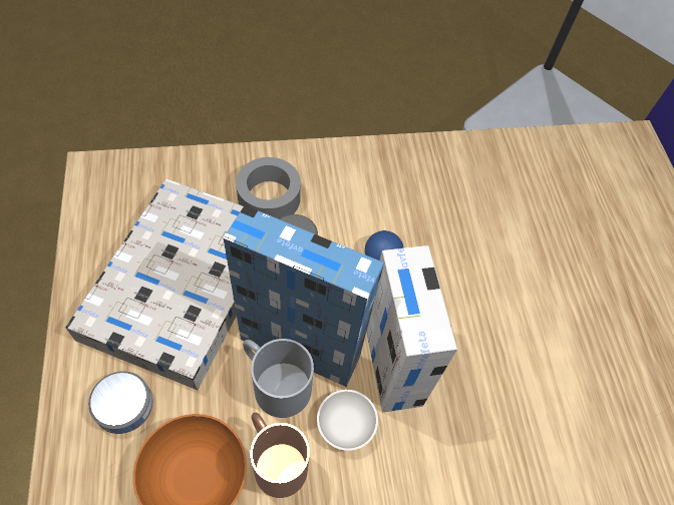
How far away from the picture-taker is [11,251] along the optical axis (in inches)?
79.26

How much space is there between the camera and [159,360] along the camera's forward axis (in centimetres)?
91.2

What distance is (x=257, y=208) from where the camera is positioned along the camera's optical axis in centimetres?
107.2

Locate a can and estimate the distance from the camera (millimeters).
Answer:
[120,402], 895 millimeters

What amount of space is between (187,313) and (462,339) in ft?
1.45

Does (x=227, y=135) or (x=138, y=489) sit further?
(x=227, y=135)

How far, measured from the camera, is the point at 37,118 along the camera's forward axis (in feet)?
7.56

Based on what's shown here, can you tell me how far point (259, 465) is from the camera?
0.89 meters

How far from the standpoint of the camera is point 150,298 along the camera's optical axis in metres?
0.96

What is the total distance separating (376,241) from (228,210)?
0.26m

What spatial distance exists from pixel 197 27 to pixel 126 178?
5.548 ft

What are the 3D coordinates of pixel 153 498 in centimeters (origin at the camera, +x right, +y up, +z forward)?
(-24.7, -33.3, 84.4)

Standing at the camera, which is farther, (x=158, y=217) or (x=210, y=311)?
(x=158, y=217)

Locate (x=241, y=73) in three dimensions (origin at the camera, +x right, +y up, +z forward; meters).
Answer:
(-0.382, 0.714, 2.490)

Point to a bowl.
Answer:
(347, 420)

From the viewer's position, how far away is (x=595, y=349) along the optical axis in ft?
3.36

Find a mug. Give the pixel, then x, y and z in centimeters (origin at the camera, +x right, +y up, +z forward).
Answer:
(281,376), at (-8.6, -19.1, 96.2)

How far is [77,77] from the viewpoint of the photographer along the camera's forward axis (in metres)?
2.42

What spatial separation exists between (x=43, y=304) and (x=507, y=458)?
153.9 centimetres

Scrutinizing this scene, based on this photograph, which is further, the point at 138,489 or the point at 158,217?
the point at 158,217
